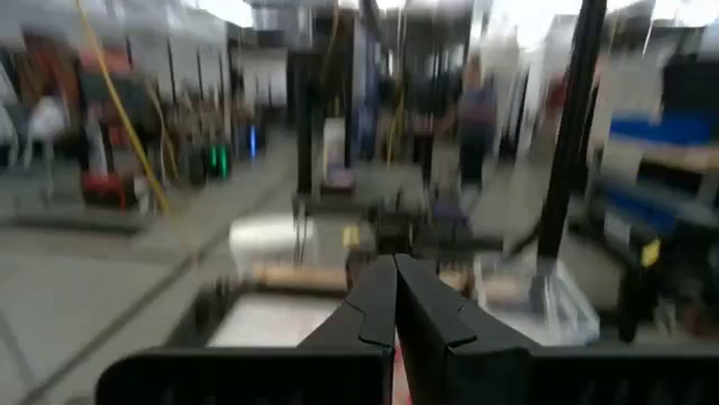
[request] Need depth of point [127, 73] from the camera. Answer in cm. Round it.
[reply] 406
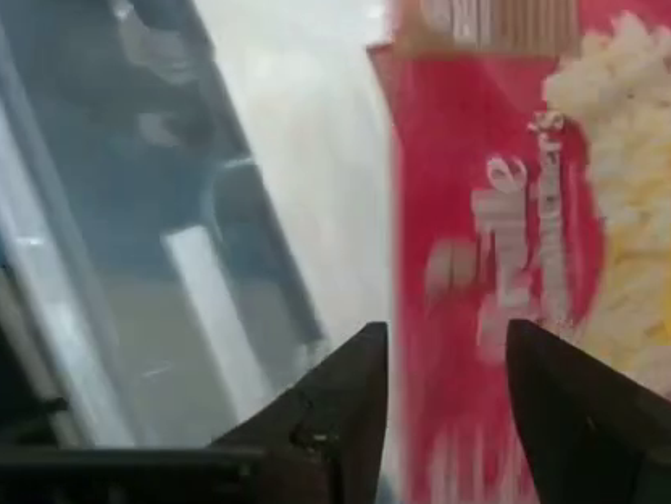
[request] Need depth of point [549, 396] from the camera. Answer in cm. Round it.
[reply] 8
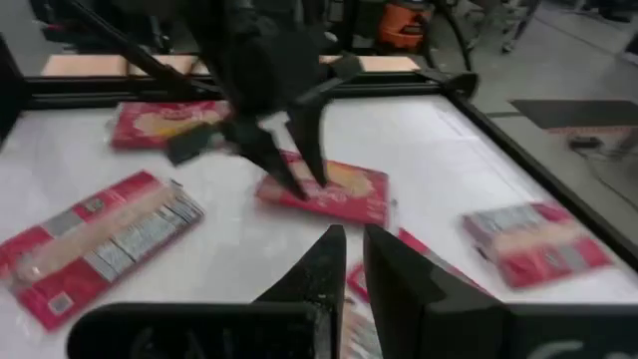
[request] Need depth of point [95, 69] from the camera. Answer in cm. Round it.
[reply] 54
